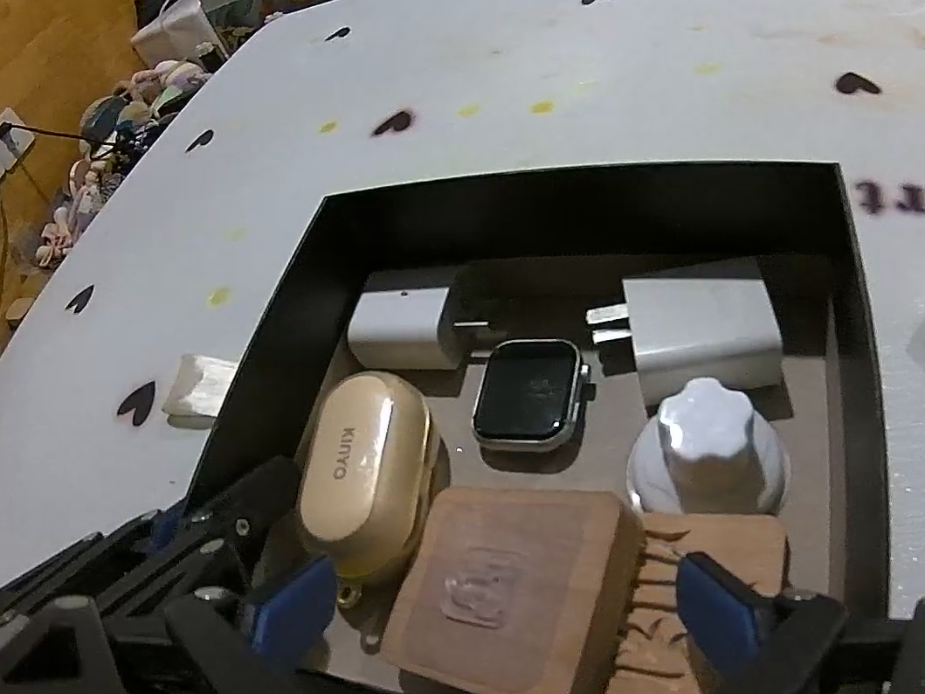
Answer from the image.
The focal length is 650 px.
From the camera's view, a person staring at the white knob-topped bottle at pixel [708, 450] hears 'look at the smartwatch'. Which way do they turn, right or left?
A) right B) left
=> B
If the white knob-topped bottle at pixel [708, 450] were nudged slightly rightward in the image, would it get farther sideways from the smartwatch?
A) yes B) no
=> A
